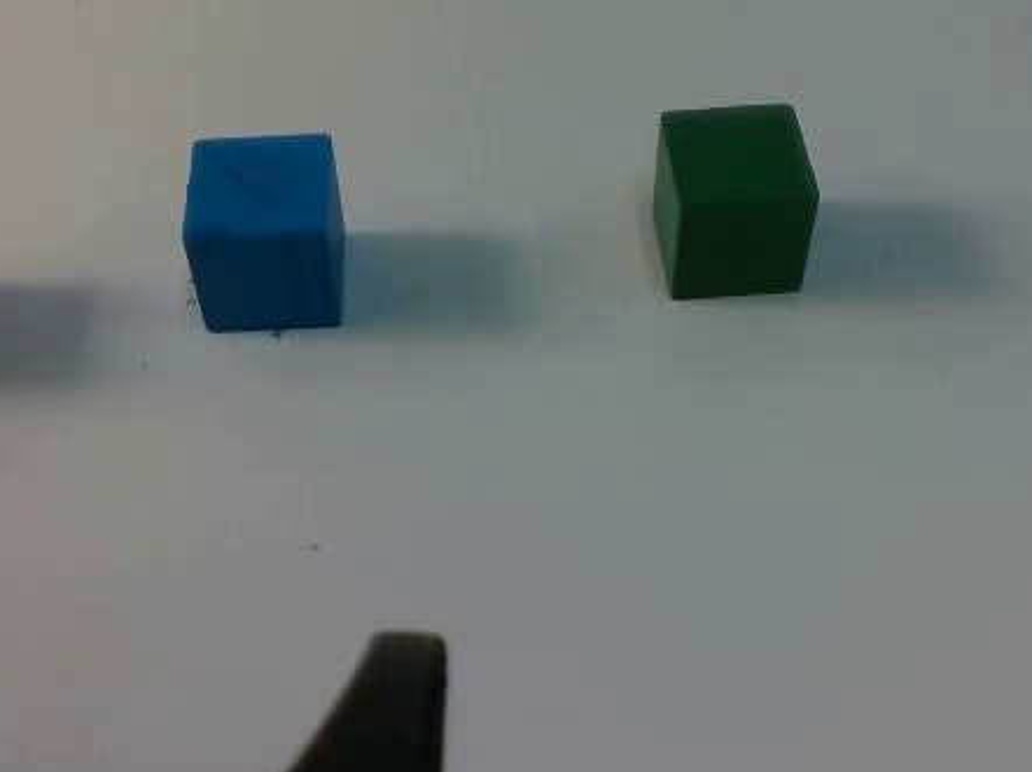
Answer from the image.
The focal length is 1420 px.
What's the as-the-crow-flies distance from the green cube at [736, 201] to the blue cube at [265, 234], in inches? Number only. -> 6.3
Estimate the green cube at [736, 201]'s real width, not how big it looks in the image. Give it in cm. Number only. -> 6.2
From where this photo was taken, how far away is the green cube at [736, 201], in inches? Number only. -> 19.2
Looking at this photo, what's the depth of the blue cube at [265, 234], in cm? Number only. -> 48.0
